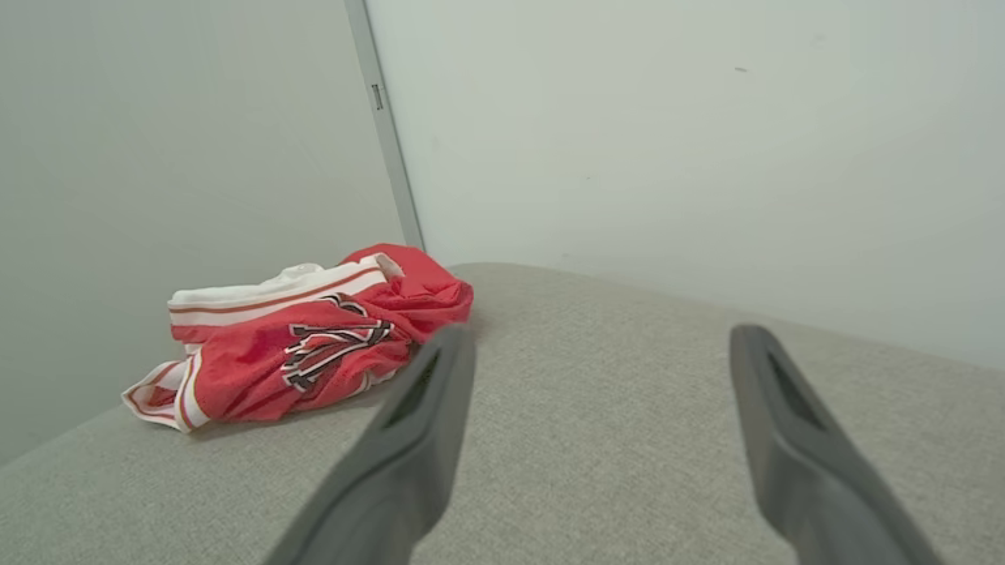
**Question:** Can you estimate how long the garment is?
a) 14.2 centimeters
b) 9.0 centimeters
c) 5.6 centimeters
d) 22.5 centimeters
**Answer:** d

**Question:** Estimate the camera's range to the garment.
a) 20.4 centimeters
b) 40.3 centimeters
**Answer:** b

